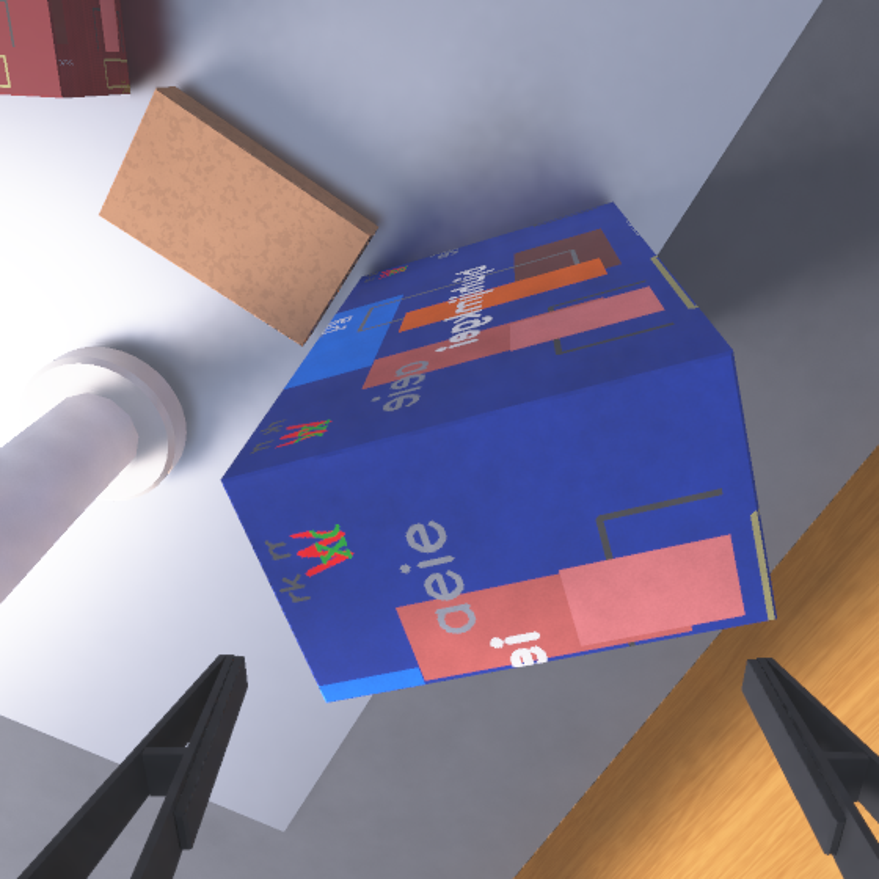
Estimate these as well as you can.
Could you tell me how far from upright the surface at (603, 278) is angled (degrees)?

Approximately 0°.

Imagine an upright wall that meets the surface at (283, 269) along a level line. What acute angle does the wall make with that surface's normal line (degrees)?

Approximately 0°.

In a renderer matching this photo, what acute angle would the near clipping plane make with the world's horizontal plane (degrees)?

Approximately 26°.

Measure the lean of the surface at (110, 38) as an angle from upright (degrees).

Approximately 0°.

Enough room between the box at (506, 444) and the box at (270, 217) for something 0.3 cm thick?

Yes.

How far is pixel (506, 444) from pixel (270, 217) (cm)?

Approximately 23.3 cm.

